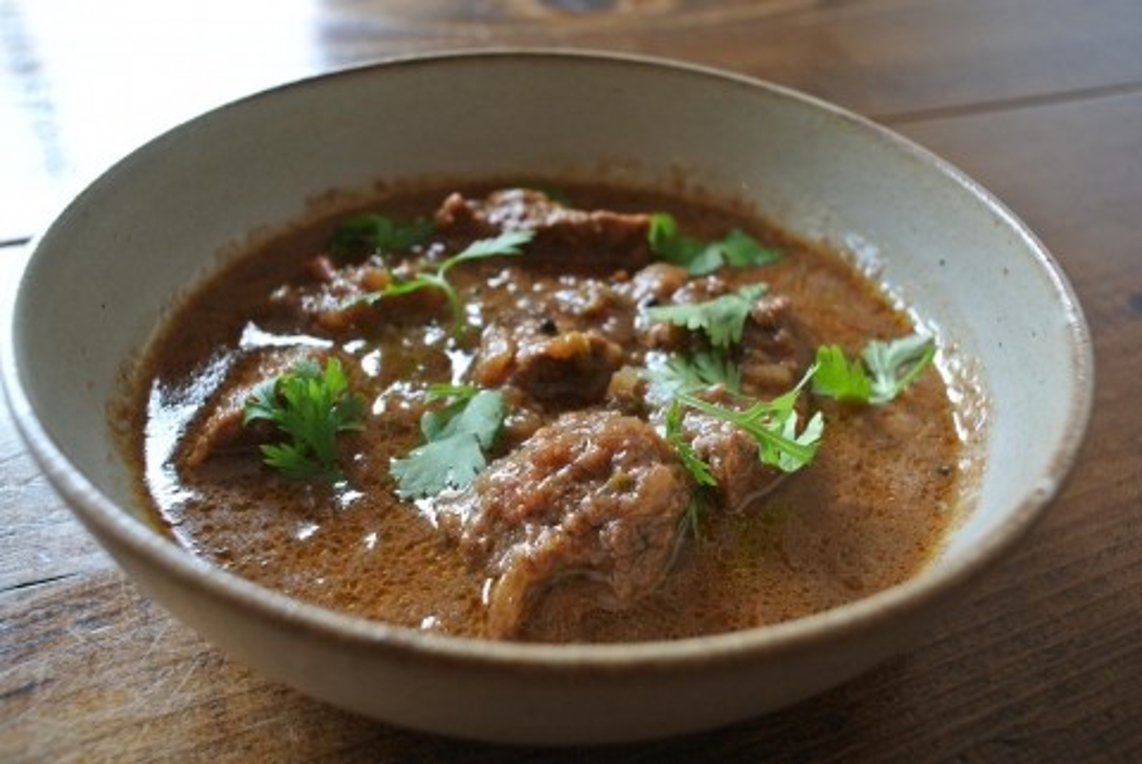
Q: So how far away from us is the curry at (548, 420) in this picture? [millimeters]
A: roughly 294 millimeters
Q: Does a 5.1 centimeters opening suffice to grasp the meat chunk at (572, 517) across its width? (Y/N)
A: Y
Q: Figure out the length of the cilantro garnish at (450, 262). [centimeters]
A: roughly 3.4 centimeters
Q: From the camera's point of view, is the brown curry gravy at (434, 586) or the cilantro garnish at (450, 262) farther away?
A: the cilantro garnish
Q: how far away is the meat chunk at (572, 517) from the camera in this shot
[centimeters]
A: roughly 26.4 centimeters
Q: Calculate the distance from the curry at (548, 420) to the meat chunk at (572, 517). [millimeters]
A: roughly 33 millimeters
